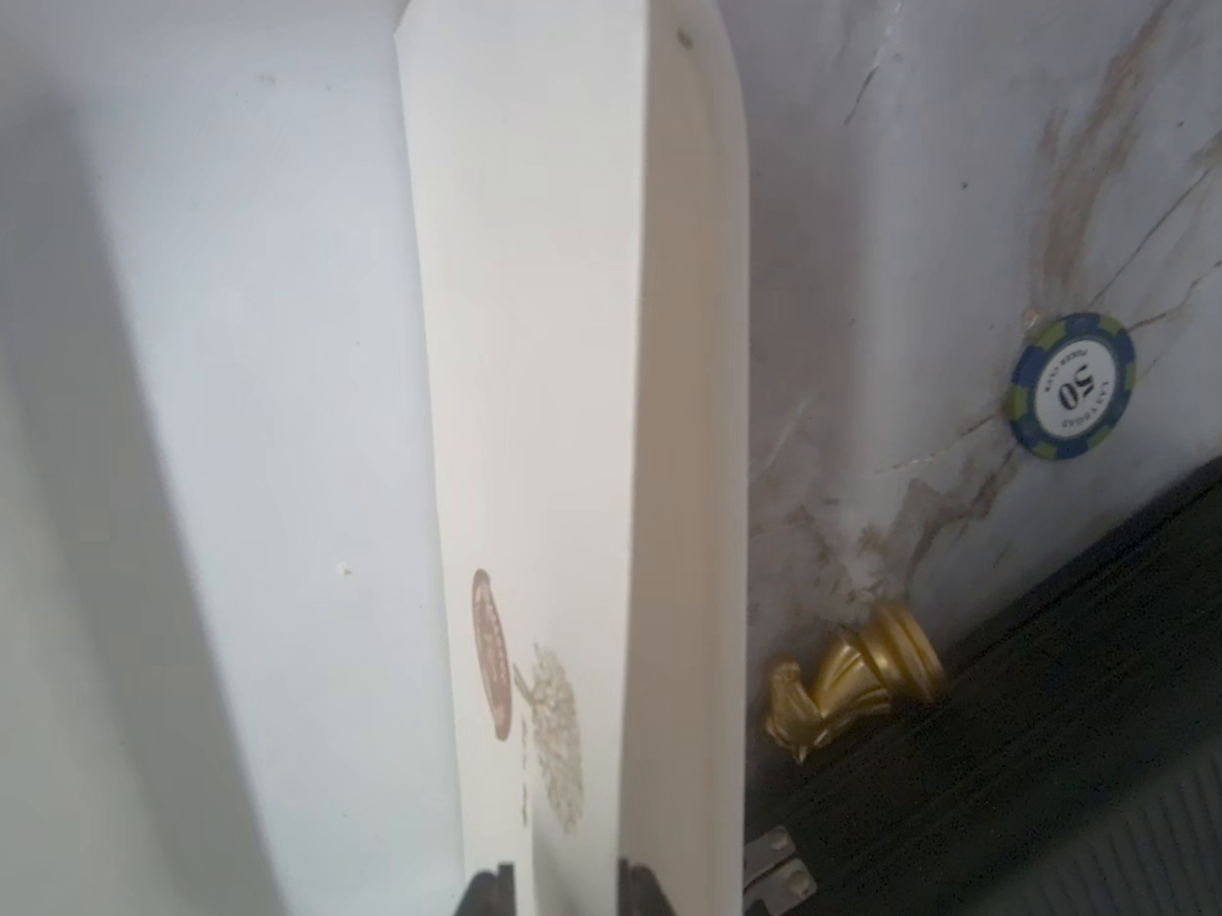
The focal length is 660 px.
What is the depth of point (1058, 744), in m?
0.17
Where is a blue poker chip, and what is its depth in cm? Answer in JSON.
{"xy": [1072, 385], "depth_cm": 19.2}
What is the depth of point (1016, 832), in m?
0.16
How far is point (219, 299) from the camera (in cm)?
14.9
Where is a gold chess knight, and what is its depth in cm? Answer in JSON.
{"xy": [847, 684], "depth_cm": 19.1}
